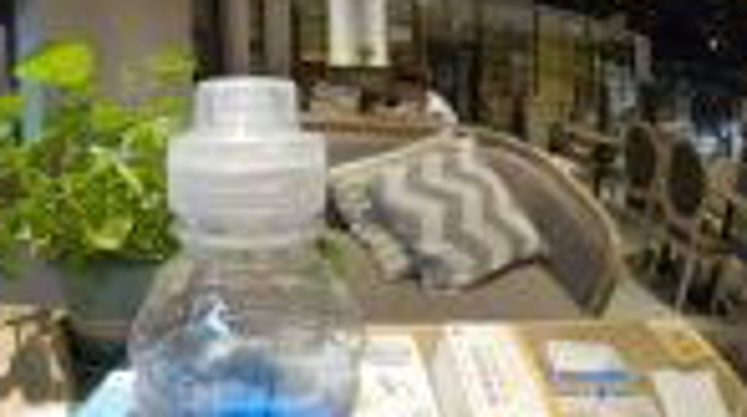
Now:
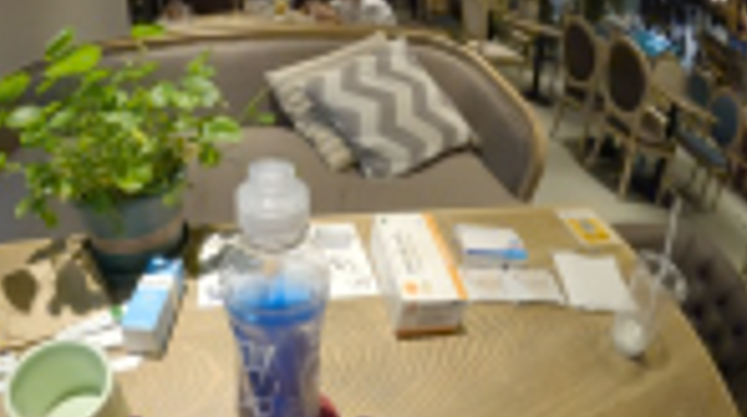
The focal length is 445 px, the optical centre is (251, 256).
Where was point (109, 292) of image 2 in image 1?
[74, 385]
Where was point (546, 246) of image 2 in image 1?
[642, 364]
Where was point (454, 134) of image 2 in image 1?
[523, 243]
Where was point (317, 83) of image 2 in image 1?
[378, 181]
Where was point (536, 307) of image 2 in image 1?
out of view
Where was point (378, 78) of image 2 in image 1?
[444, 178]
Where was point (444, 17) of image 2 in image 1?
[506, 133]
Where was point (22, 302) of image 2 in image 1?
out of view
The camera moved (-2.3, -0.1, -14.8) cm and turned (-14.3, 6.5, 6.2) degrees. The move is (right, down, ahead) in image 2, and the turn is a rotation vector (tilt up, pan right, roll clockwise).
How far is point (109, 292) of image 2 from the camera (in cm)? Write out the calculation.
Match in image 1: (74, 385)
Lens distortion: too large to triangulate
Depth ≈ 51.8 cm
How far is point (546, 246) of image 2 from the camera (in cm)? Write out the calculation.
Match in image 1: (642, 364)
Lens distortion: too large to triangulate
Depth ≈ 54.9 cm
